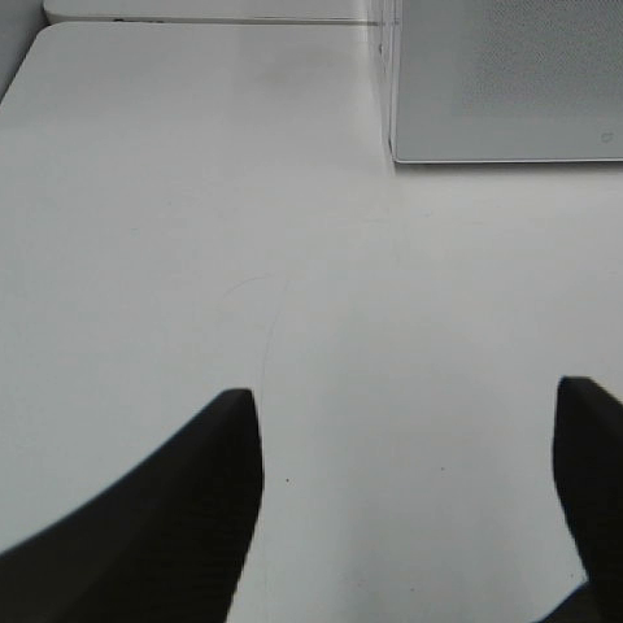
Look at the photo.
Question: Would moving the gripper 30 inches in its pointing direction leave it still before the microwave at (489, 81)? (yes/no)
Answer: no

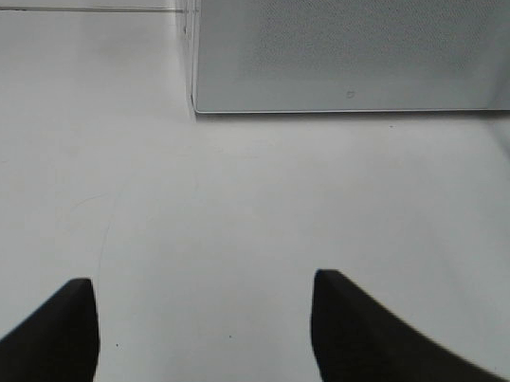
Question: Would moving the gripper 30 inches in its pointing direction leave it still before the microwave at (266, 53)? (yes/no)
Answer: no

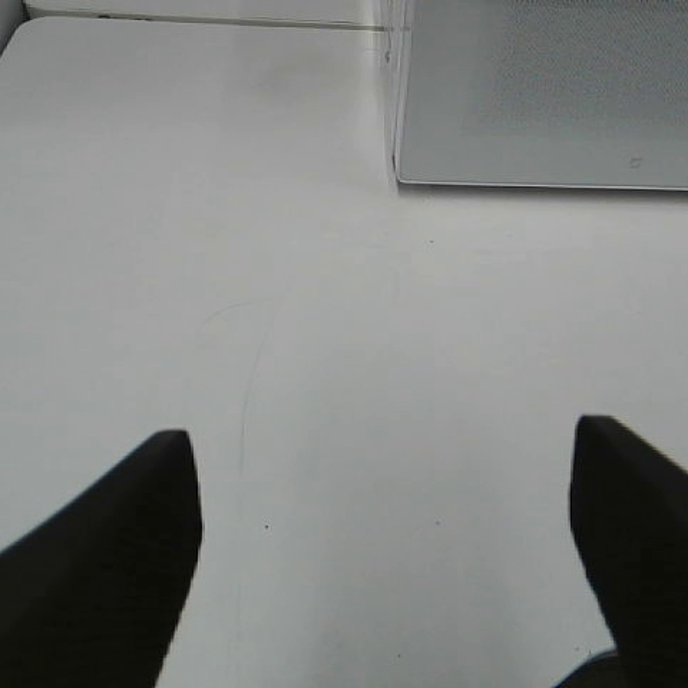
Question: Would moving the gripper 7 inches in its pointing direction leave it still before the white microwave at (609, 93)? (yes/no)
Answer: yes

